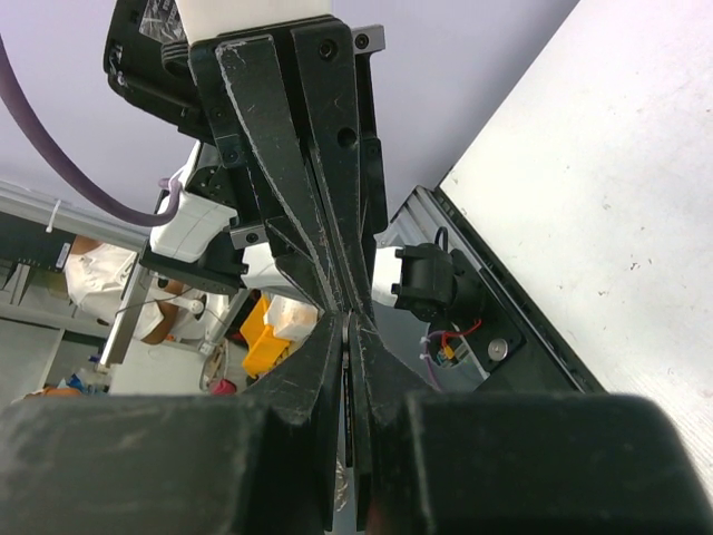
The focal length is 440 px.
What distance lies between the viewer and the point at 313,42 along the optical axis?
0.156m

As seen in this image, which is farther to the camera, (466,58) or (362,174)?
(466,58)

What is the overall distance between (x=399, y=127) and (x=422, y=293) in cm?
34.7

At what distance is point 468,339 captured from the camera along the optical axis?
607 millimetres

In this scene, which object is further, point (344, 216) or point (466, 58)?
point (466, 58)

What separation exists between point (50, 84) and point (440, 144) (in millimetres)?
592

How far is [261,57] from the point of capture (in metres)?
0.156

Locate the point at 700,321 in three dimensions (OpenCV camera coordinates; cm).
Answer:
(31.4, 5.1, 39.4)

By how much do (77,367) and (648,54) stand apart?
2969 millimetres

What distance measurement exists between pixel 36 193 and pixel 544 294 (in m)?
0.725

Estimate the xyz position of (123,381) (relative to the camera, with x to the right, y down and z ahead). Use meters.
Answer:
(-1.288, 0.645, 2.425)

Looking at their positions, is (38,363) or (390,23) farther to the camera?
(38,363)

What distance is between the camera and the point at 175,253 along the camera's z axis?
0.494 m

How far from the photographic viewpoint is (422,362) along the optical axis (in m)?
0.676

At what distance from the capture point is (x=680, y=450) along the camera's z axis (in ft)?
0.103

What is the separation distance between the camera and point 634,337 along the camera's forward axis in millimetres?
436

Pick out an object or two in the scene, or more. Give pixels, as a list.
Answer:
- key (345, 333)

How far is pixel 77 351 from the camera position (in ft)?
8.635
